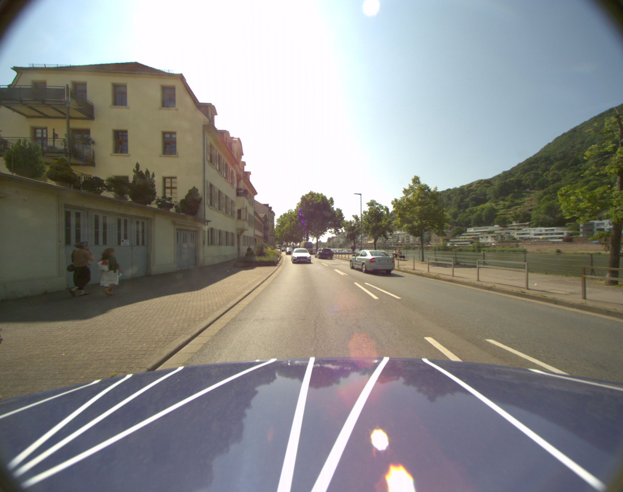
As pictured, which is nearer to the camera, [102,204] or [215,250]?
[102,204]

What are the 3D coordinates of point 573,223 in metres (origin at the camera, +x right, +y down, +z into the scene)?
(10.76, -1.01, 9.03)

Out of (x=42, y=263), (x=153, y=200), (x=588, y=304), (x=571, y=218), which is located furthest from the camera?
(x=153, y=200)

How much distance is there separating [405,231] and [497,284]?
37.6 ft

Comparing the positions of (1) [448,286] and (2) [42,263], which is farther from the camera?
(1) [448,286]

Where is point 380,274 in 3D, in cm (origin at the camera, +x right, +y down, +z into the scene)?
(378, 148, 1227)

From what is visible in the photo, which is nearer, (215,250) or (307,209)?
(215,250)

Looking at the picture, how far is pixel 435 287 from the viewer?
1046 cm

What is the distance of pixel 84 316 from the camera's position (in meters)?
5.52

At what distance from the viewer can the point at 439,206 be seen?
62.1ft

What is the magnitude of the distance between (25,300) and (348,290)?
10.8 meters

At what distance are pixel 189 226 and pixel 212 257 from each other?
4.55 m

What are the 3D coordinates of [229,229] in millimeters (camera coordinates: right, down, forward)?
(-9065, -2058, 23774)

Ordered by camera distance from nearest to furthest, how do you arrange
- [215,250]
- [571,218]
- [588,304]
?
[588,304] → [571,218] → [215,250]

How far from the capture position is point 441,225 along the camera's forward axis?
1861cm

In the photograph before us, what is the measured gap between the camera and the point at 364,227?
32.1 metres

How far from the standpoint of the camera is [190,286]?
30.7ft

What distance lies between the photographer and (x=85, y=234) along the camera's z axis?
886 cm

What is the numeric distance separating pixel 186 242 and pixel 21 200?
841cm

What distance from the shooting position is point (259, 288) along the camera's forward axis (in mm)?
8936

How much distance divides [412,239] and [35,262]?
2239 cm

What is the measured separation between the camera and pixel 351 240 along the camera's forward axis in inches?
1734

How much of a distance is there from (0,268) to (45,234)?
149cm
